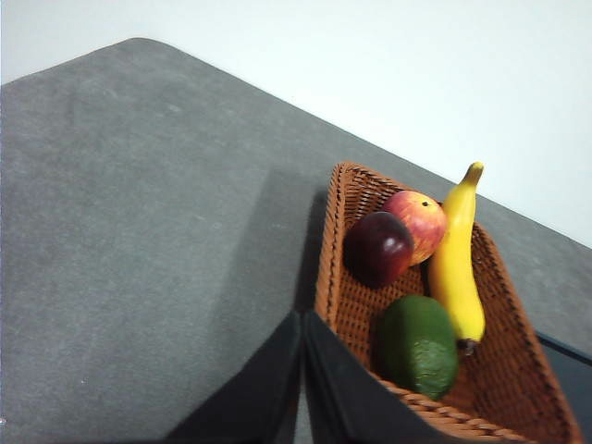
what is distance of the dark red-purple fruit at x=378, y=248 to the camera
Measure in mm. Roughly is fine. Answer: 366 mm
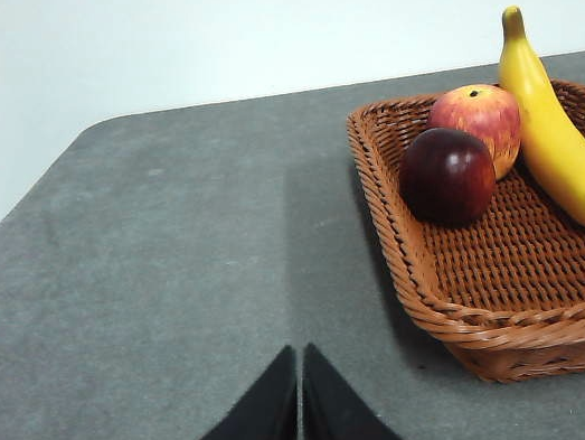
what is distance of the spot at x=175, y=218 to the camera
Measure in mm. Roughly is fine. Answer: 450 mm
